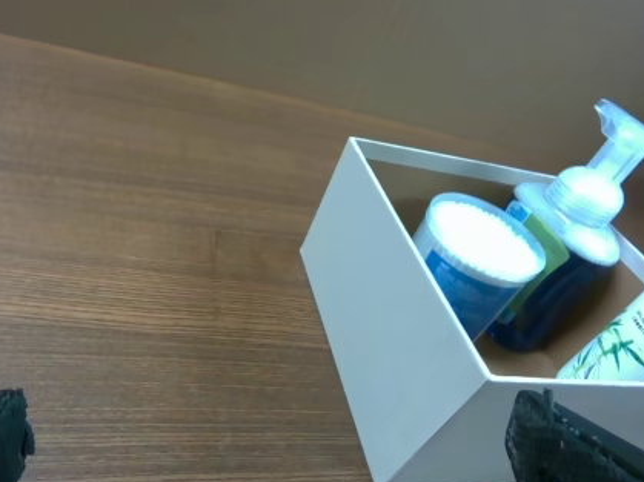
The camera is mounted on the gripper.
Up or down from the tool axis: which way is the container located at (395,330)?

down

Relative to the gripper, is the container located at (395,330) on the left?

no

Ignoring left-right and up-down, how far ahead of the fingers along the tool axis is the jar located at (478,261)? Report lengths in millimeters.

roughly 193 mm

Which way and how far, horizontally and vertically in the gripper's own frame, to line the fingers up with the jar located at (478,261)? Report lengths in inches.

right 4.9 in, down 2.8 in

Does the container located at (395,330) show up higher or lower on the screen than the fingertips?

higher

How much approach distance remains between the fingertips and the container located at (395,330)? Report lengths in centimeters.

roughly 13.5 cm

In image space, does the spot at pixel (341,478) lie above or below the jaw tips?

below

